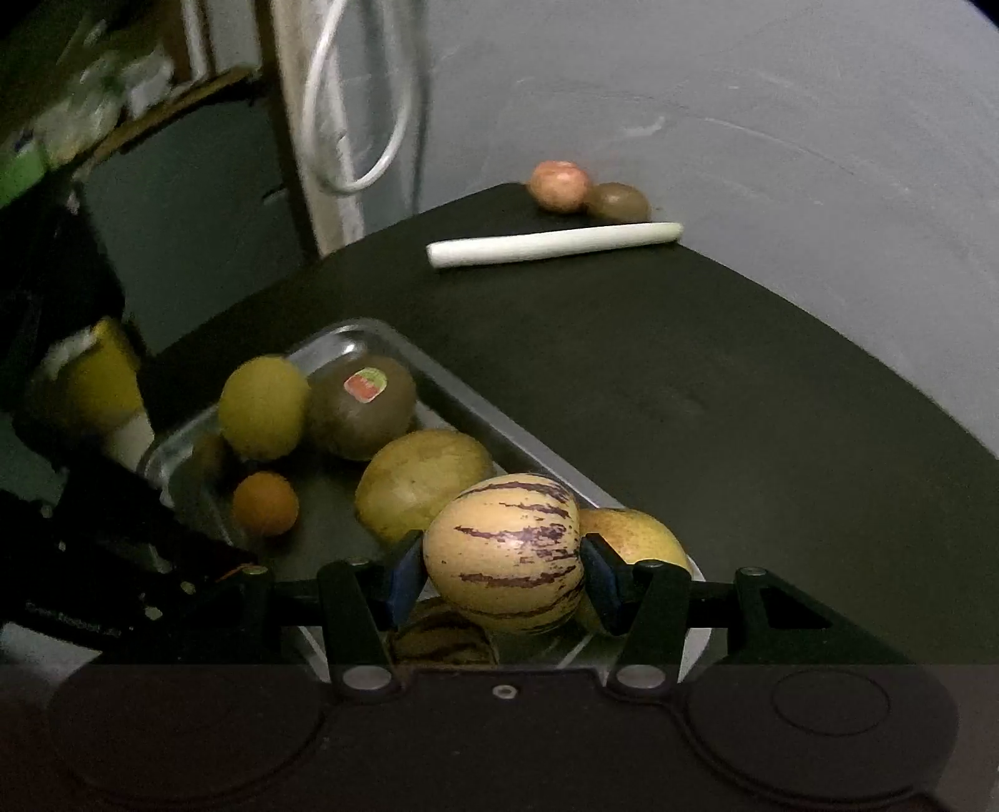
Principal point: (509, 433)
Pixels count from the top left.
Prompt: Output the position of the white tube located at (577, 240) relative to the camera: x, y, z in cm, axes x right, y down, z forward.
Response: (6.4, -17.2, 39.8)

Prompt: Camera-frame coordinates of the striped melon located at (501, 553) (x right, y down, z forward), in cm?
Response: (-0.2, 3.4, 12.5)

